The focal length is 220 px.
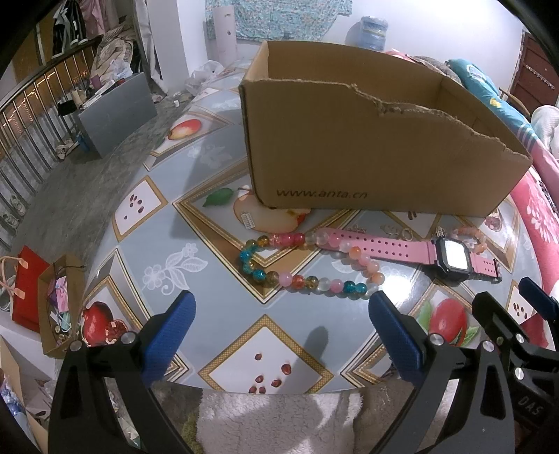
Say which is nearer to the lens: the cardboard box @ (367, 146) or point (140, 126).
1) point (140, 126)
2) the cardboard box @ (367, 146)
2) the cardboard box @ (367, 146)
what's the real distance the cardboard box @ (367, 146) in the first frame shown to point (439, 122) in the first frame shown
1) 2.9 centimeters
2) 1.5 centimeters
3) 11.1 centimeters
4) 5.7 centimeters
4) 5.7 centimeters
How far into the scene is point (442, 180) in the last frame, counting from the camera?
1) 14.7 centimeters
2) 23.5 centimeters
1) 14.7 centimeters
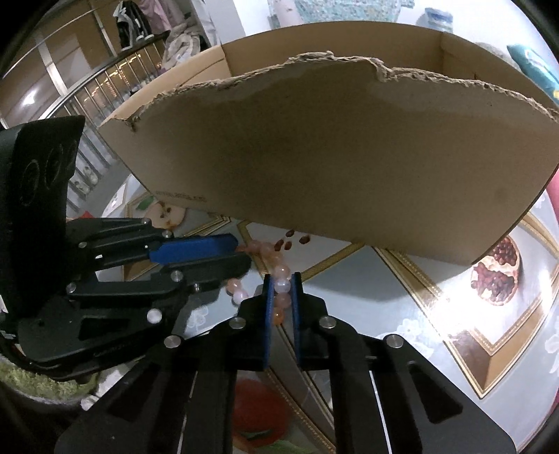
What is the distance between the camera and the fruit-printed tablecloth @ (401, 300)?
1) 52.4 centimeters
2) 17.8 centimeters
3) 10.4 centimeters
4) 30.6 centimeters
3) 10.4 centimeters
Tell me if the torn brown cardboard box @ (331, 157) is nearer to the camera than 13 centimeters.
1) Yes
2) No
1) Yes
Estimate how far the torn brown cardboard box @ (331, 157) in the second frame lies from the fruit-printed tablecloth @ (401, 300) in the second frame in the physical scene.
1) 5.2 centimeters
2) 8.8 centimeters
2) 8.8 centimeters
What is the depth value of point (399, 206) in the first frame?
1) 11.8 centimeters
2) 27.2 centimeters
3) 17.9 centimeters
3) 17.9 centimeters
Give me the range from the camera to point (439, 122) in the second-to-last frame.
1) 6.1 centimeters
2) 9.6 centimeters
2) 9.6 centimeters
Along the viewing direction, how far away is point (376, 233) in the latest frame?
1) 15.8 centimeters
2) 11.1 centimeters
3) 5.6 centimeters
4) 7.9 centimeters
2) 11.1 centimeters
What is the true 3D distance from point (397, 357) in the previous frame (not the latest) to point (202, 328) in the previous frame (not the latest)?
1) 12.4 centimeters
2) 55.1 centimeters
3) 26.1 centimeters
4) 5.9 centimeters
1) 12.4 centimeters
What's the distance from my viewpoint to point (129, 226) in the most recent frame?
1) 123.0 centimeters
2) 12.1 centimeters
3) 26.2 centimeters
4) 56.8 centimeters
2) 12.1 centimeters
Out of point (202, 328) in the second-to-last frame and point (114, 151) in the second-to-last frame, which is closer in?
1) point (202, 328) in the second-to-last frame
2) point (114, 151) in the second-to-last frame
1) point (202, 328) in the second-to-last frame
